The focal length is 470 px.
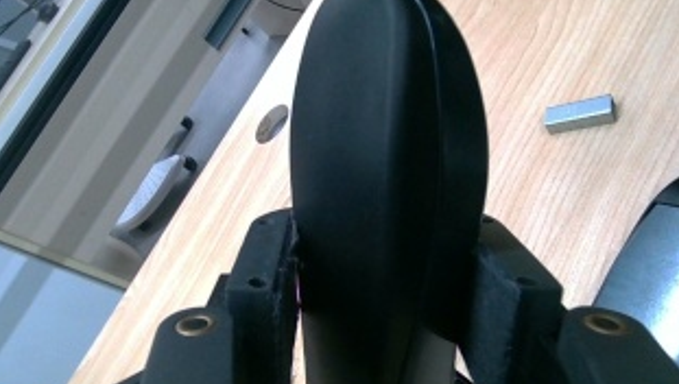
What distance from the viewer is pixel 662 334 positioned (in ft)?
0.627

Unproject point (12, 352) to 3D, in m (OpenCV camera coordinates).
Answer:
(-0.923, 0.451, 1.260)

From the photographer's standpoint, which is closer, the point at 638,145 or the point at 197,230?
the point at 638,145

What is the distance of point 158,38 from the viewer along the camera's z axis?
138.6cm

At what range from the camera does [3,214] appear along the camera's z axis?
121.5cm

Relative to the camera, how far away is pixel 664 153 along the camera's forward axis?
0.792 feet

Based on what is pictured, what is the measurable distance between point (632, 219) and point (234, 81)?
79.89 inches

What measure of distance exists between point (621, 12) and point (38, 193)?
1.391 m

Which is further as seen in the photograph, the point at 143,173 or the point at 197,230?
the point at 143,173

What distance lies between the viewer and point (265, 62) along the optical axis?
2003 mm

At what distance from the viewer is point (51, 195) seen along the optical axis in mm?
1284

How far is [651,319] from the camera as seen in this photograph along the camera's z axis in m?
0.196

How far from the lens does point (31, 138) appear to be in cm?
95.6

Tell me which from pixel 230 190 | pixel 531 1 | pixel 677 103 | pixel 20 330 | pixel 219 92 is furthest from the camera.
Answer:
pixel 219 92

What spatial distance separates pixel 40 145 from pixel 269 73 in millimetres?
985

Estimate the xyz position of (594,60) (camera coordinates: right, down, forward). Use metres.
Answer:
(0.153, -0.079, 0.294)

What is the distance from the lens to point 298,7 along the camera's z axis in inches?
62.73

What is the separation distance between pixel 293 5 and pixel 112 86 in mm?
631

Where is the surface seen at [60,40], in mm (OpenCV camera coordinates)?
(-652, -354, 1088)

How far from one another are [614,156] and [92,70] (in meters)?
1.361

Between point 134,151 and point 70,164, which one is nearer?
point 70,164

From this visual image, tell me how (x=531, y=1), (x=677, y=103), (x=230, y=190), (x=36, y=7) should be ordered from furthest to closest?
(x=36, y=7), (x=230, y=190), (x=531, y=1), (x=677, y=103)

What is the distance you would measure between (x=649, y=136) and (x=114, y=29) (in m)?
1.383
